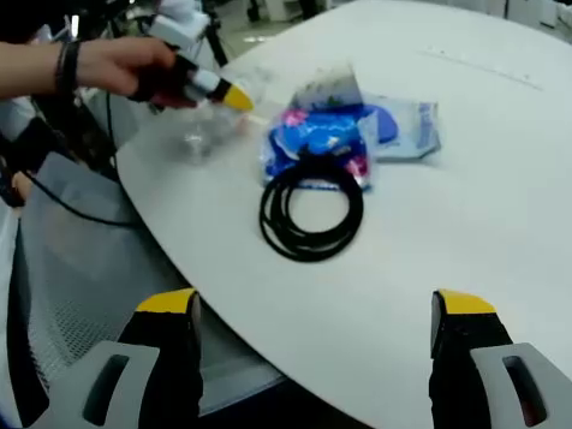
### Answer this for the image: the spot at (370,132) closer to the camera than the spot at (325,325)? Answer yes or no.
No

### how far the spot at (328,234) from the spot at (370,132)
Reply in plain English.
Close to 117 millimeters.

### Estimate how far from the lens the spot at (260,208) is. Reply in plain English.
Around 265 millimeters.

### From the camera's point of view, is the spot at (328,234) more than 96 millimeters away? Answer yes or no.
Yes

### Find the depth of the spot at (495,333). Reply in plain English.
58 millimeters.

